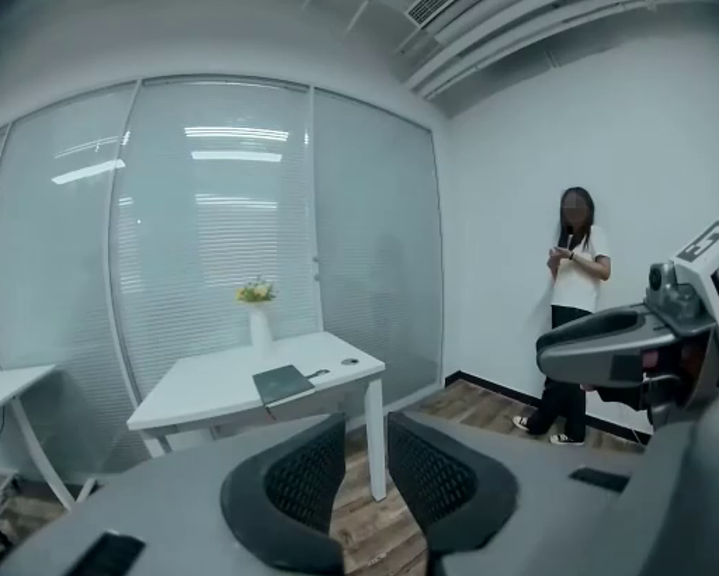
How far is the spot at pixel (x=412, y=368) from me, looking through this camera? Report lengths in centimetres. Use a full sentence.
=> Measured from the camera, the spot at pixel (x=412, y=368) is 155.2 centimetres away.
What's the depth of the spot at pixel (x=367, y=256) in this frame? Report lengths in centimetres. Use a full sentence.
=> The distance between the lens and the spot at pixel (x=367, y=256) is 135.2 centimetres.
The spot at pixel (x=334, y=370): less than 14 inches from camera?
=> No.
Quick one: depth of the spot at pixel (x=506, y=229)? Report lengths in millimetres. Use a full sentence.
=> The estimated depth of the spot at pixel (x=506, y=229) from the camera is 1455 millimetres.
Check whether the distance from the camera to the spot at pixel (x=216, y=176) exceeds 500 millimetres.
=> Yes.
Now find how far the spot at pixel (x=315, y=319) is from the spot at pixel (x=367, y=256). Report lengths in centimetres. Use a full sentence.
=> distance from the spot at pixel (x=367, y=256) to the spot at pixel (x=315, y=319) is roughly 51.5 centimetres
